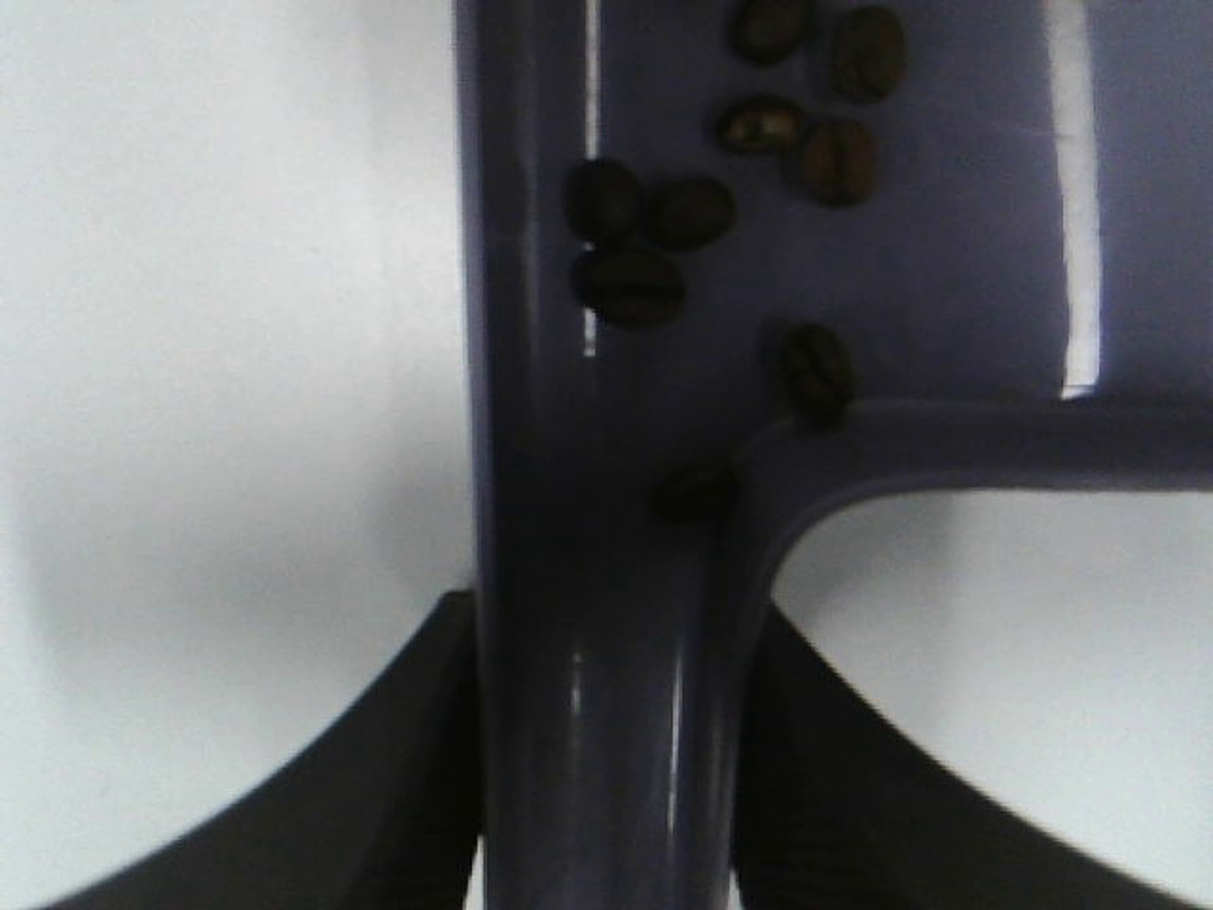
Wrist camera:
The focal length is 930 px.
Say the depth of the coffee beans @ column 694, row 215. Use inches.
4.8 in, roughly.
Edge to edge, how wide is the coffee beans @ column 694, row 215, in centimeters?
About 1.2 cm, judging by the image.
